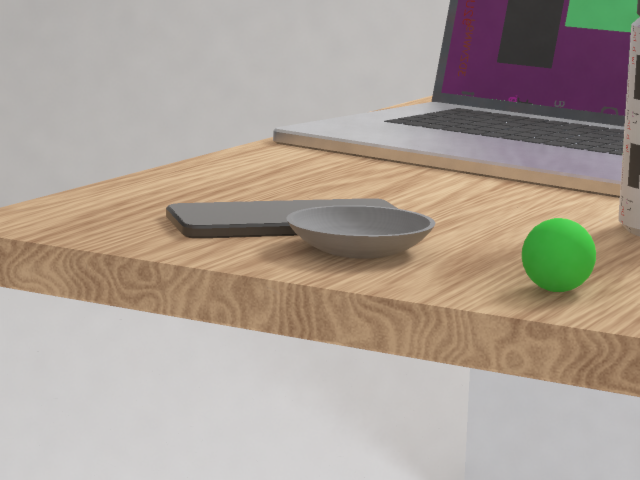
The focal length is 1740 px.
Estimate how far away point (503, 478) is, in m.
2.461
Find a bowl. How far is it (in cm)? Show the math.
Position in the image: (360, 225)
Edge pixels: (292, 228), (426, 235)
Size in the image = sqrt((426 - 292)**2 + (235 - 228)**2) = 134 px
Real size ~ 7.7 cm
Depth = focal length * real size / size in the image = 1740 * 7.7 / 134 = 100.0 cm
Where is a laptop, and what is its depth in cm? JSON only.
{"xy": [508, 98], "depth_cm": 152.2}
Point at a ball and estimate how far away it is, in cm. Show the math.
Position in the image: (558, 255)
Edge pixels: (522, 255), (595, 255)
Size in the image = 595 - 522 = 73 px
Real size ~ 3.9 cm
Depth = focal length * real size / size in the image = 1740 * 3.9 / 73 = 93.0 cm
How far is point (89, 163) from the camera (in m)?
4.241
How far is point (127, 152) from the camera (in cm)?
421.5
